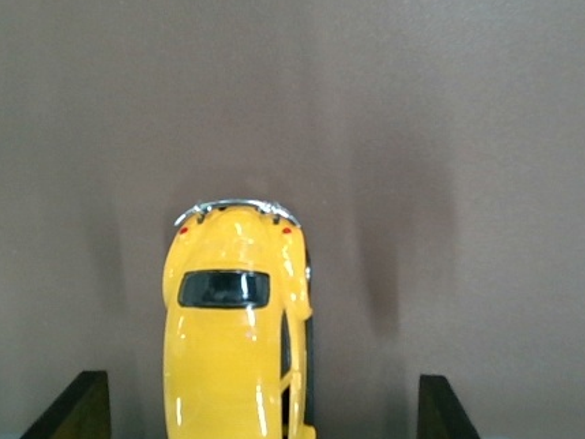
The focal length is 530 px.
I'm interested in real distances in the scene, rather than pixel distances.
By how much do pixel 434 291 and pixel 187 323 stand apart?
3.14 inches

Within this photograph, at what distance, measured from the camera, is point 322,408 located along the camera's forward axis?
183 millimetres

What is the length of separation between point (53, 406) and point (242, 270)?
0.056m

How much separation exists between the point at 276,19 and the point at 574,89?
3.76 inches

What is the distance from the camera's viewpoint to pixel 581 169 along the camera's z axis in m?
0.162

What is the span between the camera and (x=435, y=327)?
6.88 inches

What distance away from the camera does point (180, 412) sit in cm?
14.8

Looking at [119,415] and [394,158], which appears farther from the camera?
[119,415]

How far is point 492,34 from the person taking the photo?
159 mm

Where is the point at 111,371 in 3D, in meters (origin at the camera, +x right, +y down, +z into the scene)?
(-0.064, 0.054, 0.190)

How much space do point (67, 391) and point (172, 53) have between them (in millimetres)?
105

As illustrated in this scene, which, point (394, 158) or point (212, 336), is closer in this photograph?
point (212, 336)

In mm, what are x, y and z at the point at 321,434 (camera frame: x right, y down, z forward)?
(10, 74, 185)

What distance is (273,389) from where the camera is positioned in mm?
147

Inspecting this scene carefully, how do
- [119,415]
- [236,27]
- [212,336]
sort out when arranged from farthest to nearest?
1. [119,415]
2. [236,27]
3. [212,336]

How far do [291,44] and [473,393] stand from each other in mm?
129

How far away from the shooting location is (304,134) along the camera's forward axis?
170mm

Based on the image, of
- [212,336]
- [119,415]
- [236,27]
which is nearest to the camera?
[212,336]

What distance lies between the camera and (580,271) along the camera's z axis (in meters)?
0.167

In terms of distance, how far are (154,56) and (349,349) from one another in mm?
117

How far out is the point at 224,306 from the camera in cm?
14.5

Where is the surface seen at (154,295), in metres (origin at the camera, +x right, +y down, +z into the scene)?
(-0.047, 0.026, 0.183)

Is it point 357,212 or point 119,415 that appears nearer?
point 357,212
